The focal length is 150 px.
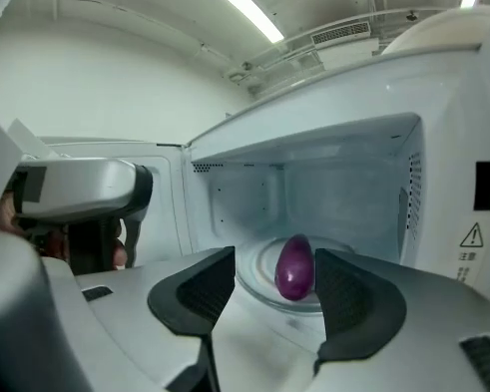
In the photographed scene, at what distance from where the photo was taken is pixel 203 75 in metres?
2.194

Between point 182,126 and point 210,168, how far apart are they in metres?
2.305

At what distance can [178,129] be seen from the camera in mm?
2109

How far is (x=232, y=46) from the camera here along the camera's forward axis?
6.243 ft

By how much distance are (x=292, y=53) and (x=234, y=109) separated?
5.195ft

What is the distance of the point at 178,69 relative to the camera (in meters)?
1.864

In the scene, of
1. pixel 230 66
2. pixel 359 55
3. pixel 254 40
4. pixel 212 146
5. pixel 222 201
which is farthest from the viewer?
pixel 230 66

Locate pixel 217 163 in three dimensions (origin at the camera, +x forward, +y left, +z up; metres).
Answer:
(0.281, 0.054, 0.059)

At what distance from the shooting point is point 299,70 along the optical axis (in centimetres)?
220.6

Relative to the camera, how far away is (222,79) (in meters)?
2.504

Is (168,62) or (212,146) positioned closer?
(212,146)

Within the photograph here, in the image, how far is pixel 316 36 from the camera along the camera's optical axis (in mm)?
1224

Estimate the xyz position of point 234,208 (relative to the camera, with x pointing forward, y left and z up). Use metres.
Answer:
(0.328, 0.024, -0.028)

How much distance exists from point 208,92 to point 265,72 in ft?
4.583

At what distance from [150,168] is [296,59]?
3.143 m

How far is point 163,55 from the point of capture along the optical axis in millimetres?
1628

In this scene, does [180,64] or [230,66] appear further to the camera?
[230,66]

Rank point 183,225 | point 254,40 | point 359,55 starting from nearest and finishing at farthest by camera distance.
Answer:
point 183,225
point 359,55
point 254,40

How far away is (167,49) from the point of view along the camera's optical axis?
163.6cm

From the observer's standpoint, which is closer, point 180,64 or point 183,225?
point 183,225

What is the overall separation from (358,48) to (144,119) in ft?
10.459

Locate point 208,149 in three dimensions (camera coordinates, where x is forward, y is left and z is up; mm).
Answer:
(192, 50, 60)

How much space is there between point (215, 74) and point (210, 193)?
3.148 meters
